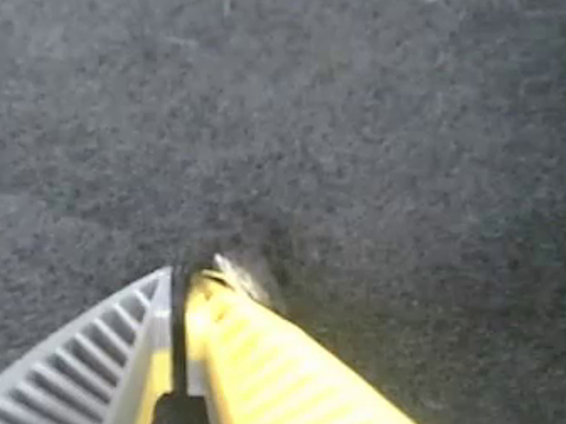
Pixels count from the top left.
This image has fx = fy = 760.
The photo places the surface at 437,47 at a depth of 10 centimetres.
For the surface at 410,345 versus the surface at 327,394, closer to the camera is the surface at 327,394.
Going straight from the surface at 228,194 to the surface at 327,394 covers 3 centimetres.
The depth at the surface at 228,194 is 11 centimetres.
